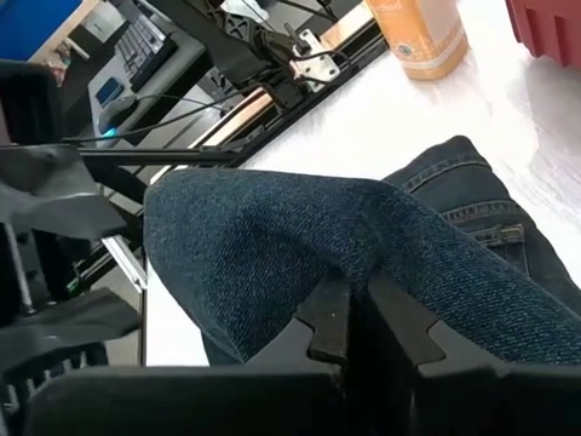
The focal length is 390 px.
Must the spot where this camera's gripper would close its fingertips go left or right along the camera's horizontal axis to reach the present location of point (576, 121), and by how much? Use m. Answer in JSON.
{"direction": "right", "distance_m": 0.258}

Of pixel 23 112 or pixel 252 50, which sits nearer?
pixel 23 112

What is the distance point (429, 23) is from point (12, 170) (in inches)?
17.03

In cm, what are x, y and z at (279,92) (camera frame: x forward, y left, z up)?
(61.2, 1.7, 19.6)

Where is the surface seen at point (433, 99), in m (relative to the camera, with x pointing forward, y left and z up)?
(0.481, -0.183, 0.150)

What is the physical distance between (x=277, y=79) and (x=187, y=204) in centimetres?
50.3

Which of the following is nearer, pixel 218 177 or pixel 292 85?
pixel 218 177

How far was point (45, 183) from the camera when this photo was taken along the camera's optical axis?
165 mm

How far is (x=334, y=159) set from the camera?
0.538 meters

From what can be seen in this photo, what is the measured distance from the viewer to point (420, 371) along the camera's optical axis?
5.5 cm

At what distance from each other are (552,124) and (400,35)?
0.198m

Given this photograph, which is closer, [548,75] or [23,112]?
[23,112]

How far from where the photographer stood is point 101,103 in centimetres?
114.2

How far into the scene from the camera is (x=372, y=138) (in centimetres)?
51.4

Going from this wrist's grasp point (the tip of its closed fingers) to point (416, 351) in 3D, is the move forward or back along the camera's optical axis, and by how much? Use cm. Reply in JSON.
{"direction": "back", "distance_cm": 4.8}

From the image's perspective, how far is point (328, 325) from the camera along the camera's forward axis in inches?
2.74

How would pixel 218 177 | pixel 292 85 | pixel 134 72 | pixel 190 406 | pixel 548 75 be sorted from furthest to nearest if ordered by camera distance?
pixel 134 72 > pixel 292 85 > pixel 548 75 > pixel 218 177 > pixel 190 406

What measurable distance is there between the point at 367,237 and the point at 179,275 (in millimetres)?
70

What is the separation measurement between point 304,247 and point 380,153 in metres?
0.407

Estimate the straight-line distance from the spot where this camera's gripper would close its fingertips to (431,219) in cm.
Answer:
3.1

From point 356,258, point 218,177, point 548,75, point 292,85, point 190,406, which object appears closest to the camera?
point 190,406

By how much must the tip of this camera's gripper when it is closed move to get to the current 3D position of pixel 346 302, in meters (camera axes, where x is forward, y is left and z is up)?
(-0.027, 0.006, 0.002)

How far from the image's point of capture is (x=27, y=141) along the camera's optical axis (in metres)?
0.195

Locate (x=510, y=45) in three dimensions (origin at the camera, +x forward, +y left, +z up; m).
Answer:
(0.449, -0.266, 0.209)

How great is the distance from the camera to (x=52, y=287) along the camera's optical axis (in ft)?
0.669

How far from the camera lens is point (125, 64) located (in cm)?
116.2

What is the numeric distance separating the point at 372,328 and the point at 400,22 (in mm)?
443
